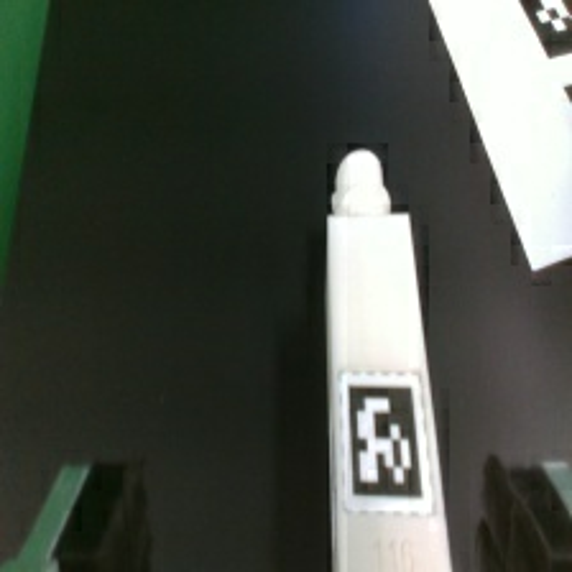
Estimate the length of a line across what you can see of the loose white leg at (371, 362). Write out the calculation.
Actual size: about 3.1 cm
Edge pixels: (328, 364), (425, 360)
Size in pixels = sqrt((425 - 328)^2 + (364 - 360)^2) = 97 px
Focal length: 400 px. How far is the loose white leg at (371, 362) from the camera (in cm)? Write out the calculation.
Distance = focal length * actual size / size in pixels = 400 * 3.1 / 97 = 12.8 cm
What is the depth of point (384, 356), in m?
0.13
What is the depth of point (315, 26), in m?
0.24
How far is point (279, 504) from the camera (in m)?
0.15
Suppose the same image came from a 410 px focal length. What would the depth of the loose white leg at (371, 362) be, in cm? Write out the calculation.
Distance = focal length * actual size / size in pixels = 410 * 3.1 / 97 = 13.1 cm
